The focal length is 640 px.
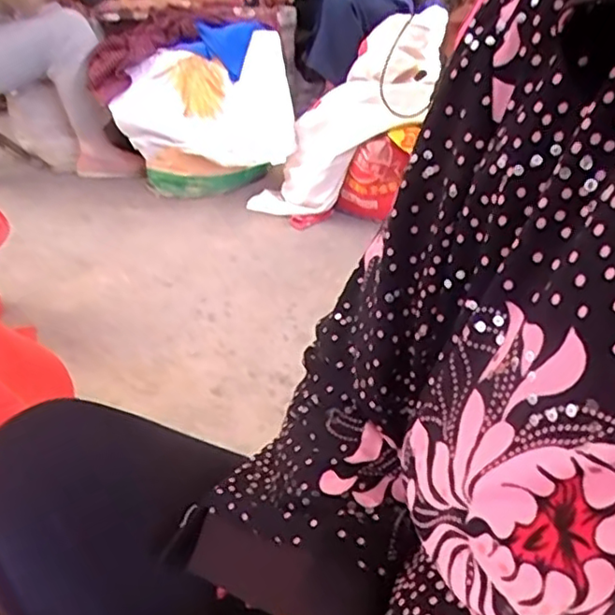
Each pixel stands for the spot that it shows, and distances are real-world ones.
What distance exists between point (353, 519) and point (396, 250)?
0.406 feet

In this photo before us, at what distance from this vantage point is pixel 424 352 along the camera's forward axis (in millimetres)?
276

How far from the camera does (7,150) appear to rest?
1921 mm

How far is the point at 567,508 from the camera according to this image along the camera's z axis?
0.580 ft

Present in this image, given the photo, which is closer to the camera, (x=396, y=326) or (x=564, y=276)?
(x=564, y=276)

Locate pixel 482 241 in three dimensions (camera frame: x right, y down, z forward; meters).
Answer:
(0.066, -0.025, 0.241)

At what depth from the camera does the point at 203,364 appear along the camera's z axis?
1121mm

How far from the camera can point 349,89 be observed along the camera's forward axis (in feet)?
5.186

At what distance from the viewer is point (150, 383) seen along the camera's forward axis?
1.097m

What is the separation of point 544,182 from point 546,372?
0.066 metres

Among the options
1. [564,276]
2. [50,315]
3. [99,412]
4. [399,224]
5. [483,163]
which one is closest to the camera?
[564,276]

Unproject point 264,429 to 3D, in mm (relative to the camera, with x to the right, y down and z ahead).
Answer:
(-69, 194, 1015)

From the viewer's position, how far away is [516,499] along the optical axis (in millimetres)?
189

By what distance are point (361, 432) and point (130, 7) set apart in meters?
1.691

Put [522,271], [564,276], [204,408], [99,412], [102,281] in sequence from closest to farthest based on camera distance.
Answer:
[564,276] < [522,271] < [99,412] < [204,408] < [102,281]

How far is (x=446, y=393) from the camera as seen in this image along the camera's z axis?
0.236 meters

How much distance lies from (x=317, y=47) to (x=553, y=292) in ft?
6.202

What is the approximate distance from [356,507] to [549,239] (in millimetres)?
157

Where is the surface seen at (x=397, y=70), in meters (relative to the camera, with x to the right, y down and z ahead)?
(0.202, -0.529, 1.426)

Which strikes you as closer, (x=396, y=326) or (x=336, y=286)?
(x=396, y=326)

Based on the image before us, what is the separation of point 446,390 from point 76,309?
1.140 meters

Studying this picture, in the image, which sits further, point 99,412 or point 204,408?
point 204,408

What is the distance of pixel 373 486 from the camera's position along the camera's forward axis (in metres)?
0.304
